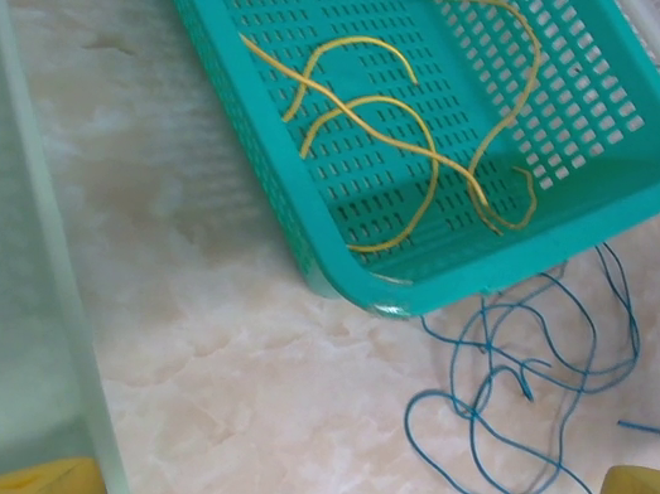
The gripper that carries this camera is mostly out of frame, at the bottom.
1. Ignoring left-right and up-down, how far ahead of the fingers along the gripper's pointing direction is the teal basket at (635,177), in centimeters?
24.3 centimeters
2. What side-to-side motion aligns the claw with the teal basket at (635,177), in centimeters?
17.6 centimeters right
